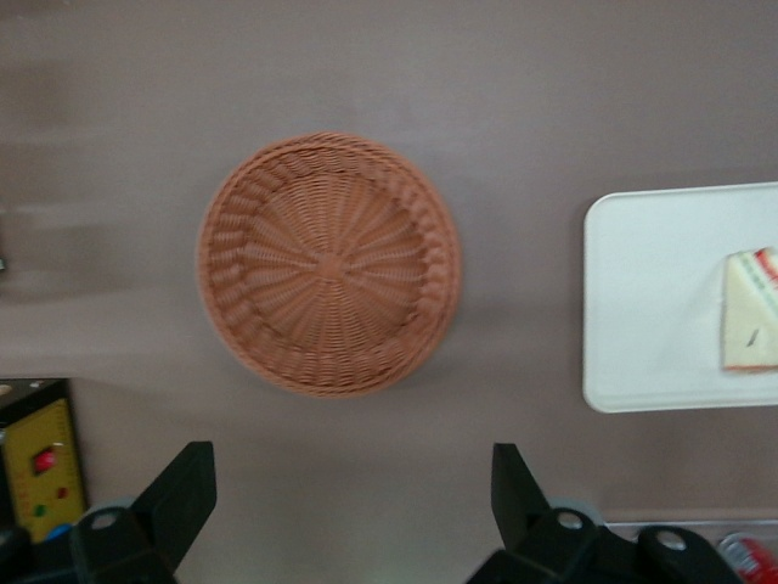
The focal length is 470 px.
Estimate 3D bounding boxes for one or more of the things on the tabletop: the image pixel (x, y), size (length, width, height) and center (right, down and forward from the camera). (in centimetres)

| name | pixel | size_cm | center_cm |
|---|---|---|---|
| brown wicker basket | [328, 264] | [28.2, 28.2, 5.9] | [-6.7, -2.6, 54.4] |

